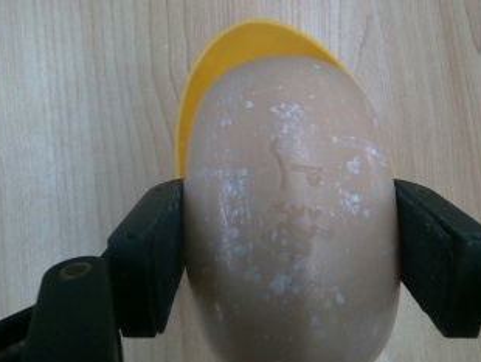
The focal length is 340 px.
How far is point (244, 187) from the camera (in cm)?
7.6
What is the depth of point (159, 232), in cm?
7.1
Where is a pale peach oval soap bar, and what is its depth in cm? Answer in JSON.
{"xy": [290, 224], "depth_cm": 7.2}
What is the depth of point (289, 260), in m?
0.071
